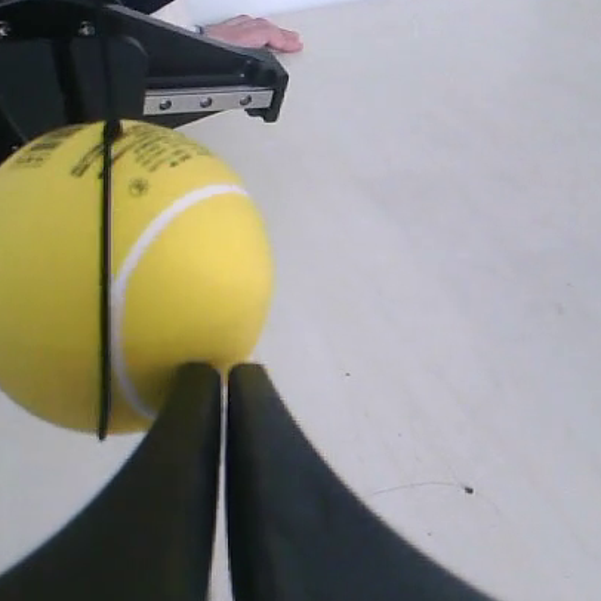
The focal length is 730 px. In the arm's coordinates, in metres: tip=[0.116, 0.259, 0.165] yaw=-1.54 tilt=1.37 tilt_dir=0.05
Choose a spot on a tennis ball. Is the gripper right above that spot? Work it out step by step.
Tennis ball: at (114, 295)
Going straight down, the gripper lands at: (227, 412)
Gap right in the image: about -0.016 m
Gap up in the image: about 0.003 m
Image right, in the arm's axes = (cos(yaw), sin(yaw)) = (cos(-1.54), sin(-1.54)) = (0.031, -1.000)
Image up, in the arm's axes = (-sin(yaw), cos(yaw)) = (1.000, 0.031)
Move = gap right * image right + gap up * image up = -0.016 * (0.031, -1.000) + 0.003 * (1.000, 0.031) = (0.003, 0.016) m
Goal = tip + move = (0.116, 0.259) + (0.003, 0.016) = (0.119, 0.275) m
Distance to move = sqrt(0.003^2 + 0.016^2) = 0.016 m
Lined up (within 0.02 m)? 0.016 < 0.02, so yes
